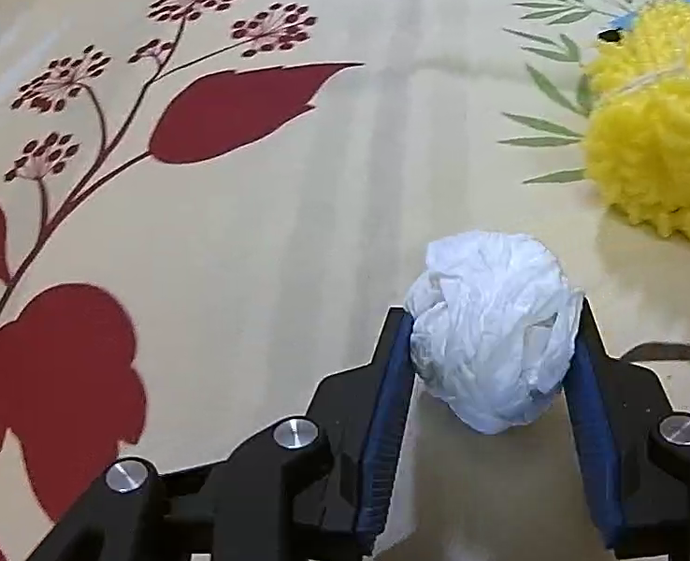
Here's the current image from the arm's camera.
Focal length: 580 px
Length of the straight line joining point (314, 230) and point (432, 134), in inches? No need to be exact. 2 inches
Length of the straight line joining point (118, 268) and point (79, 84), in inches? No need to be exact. 5 inches
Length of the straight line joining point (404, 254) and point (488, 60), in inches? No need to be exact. 4 inches
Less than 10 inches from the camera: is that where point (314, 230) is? Yes
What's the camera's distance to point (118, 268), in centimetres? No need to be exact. 18 centimetres
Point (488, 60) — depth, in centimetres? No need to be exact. 21 centimetres
